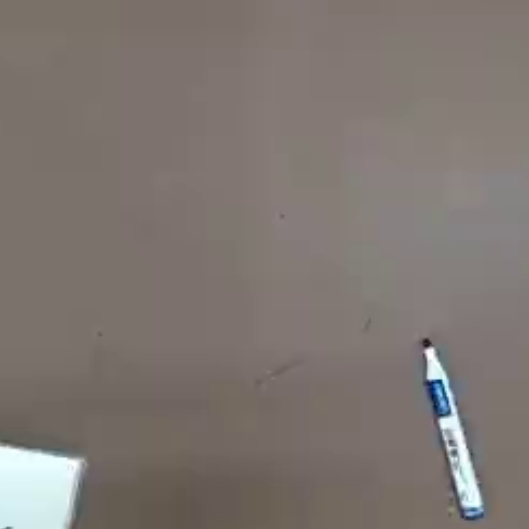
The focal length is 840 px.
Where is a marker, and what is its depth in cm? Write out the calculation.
Location: (439, 389)
Edges: (425, 341), (474, 519)
Apparent span = √((474 - 425)² + (519 - 341)²) = 185 px
True span ≈ 13.5 cm
Distance = focal length · true span / apparent span = 840 · 13.5 / 185 = 61.3 cm
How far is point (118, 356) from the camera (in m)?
0.605
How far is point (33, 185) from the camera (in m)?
0.601
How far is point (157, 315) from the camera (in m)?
0.607
